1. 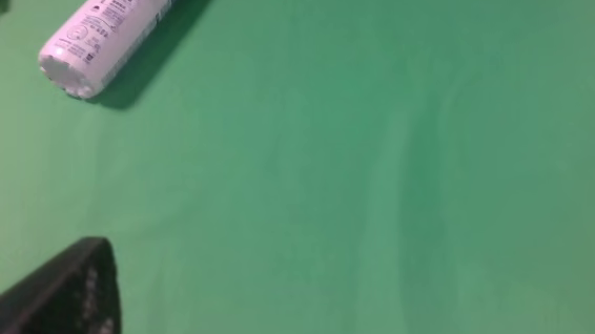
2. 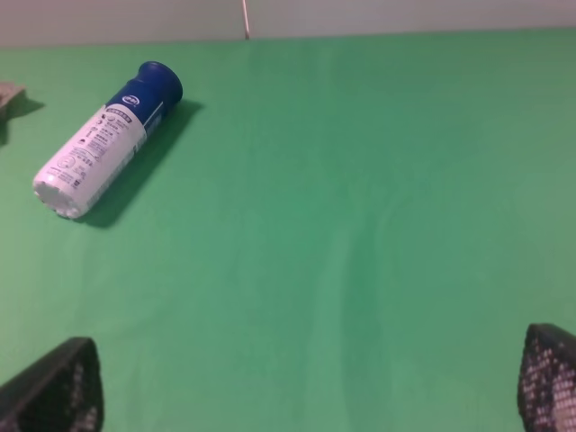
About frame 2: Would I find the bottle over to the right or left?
left
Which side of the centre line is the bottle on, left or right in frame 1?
left
